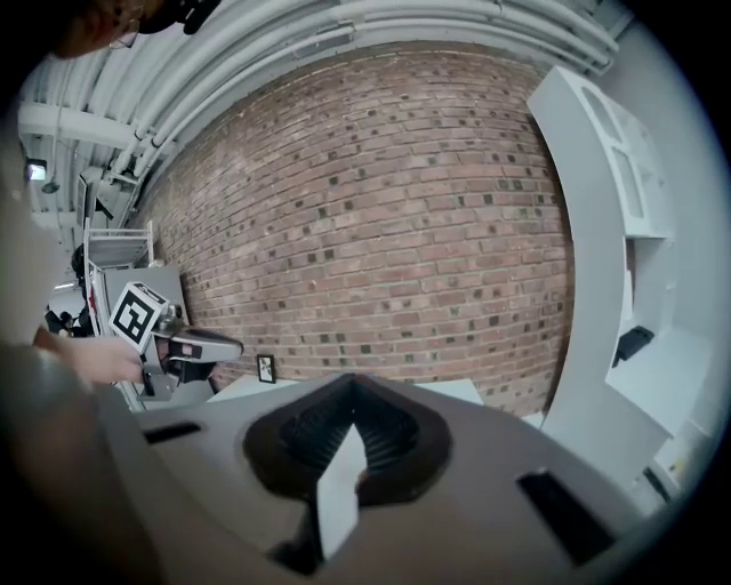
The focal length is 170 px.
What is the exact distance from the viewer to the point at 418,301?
2.084ft

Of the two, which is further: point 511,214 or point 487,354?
point 487,354

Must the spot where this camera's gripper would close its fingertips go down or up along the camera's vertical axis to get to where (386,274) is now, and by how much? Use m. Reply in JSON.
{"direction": "up", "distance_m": 0.119}

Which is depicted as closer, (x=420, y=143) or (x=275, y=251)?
(x=420, y=143)

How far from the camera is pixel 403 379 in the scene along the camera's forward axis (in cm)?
69.7

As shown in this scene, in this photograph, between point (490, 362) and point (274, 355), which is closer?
point (490, 362)

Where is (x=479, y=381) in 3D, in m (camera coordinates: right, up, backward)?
(0.536, -0.396, -0.629)

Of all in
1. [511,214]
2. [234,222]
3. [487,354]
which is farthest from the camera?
[234,222]

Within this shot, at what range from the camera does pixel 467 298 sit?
0.596 m

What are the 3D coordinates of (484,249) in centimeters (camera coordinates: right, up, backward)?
(47.2, 15.9, -55.4)

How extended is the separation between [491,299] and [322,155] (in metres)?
0.901

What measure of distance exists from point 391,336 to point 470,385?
38.1 centimetres

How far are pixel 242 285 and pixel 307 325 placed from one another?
41.3 cm

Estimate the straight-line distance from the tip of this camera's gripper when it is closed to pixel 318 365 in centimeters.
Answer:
74.9

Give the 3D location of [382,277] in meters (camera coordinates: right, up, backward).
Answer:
(0.088, 0.057, -0.649)

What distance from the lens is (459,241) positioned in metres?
0.570

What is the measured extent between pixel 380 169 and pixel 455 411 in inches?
29.00

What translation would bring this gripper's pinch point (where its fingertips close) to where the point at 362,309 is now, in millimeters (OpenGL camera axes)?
(22, -14, -578)

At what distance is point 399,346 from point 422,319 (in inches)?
5.78

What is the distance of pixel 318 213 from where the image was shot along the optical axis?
2.151 feet

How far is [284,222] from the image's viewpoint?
691 millimetres

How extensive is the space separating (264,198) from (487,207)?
94.4 centimetres

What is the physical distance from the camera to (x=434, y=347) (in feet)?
2.132

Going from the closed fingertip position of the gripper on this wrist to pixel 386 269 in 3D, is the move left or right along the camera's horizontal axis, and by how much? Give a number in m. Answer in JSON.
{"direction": "right", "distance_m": 0.112}

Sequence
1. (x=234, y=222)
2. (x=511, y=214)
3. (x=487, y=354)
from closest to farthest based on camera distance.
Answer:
1. (x=511, y=214)
2. (x=487, y=354)
3. (x=234, y=222)

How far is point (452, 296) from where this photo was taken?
0.607m

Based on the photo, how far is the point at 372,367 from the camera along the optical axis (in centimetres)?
71.7
